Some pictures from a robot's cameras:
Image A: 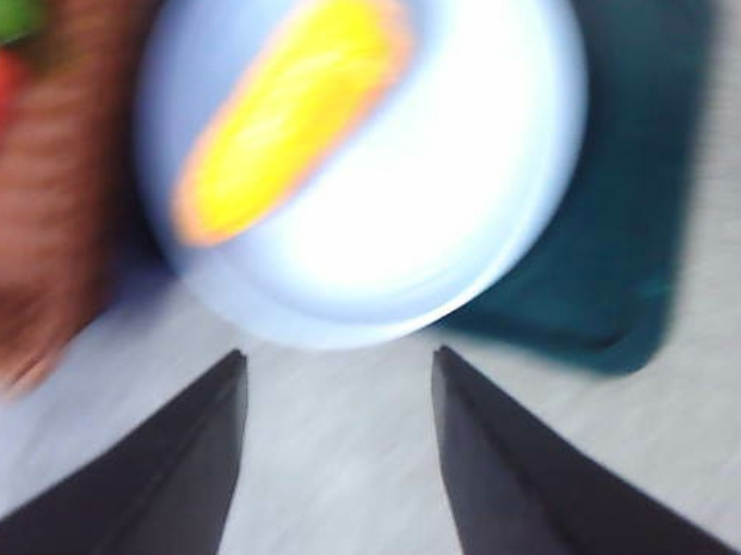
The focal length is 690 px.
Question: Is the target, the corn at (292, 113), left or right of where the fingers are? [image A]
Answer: left

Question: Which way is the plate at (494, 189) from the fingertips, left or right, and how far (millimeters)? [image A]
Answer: 63 mm right

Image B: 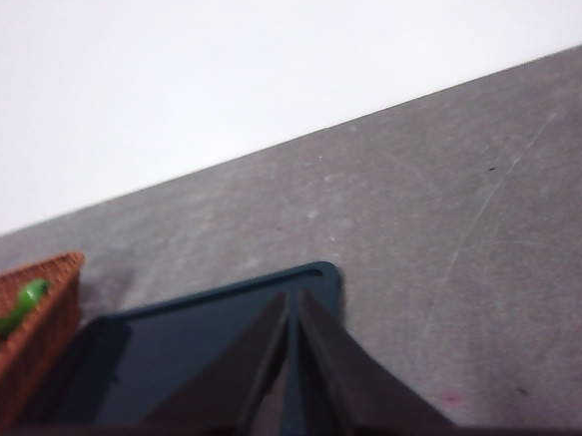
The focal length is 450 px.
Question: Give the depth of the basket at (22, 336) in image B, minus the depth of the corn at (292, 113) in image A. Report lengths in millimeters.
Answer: 85 mm

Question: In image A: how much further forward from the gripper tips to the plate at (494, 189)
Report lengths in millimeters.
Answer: about 159 mm

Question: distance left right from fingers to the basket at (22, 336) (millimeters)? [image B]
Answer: 218 mm left

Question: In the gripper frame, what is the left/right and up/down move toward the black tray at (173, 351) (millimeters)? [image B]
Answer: 96 mm left, 181 mm down

